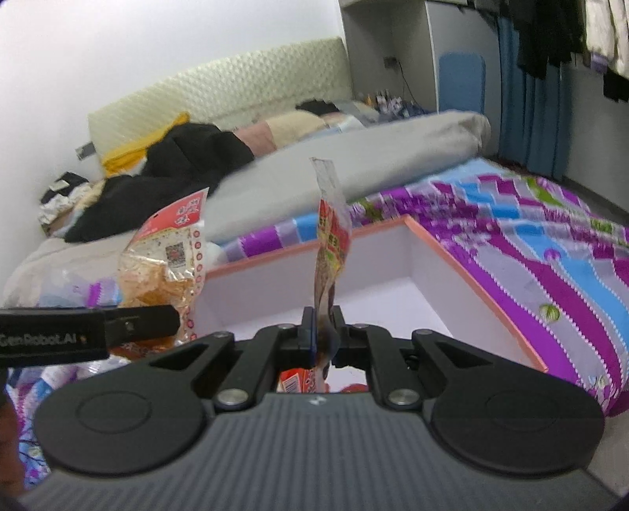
By my estimate, the purple patterned bedspread at 550,251 is 0.43 metres from the camera.
In camera coordinates, the orange-strip bag at 169,256 has a depth of 0.19 metres.
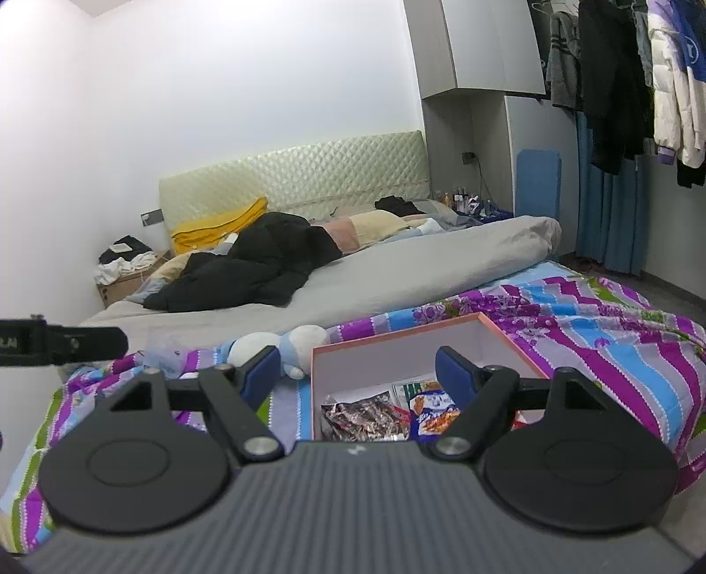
By my estimate, the brown snack packet at 362,413 is 0.48 metres from the camera.
In camera coordinates, the spot at pixel 373,97 has a depth of 2.06 metres.
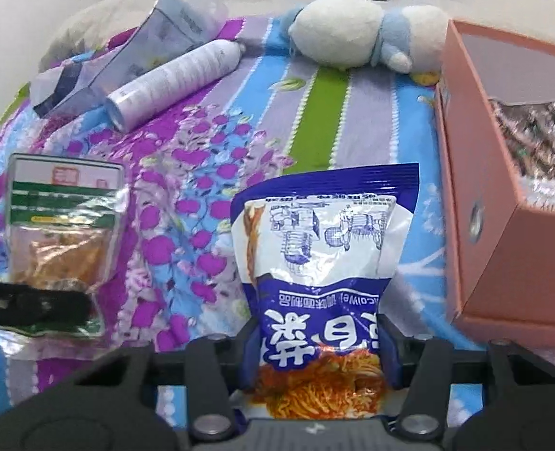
By my estimate, the spot at pixel 553,93 is 0.31 metres from the camera.
In camera coordinates, the floral purple bedspread at 196,180 has a depth of 0.34 metres.
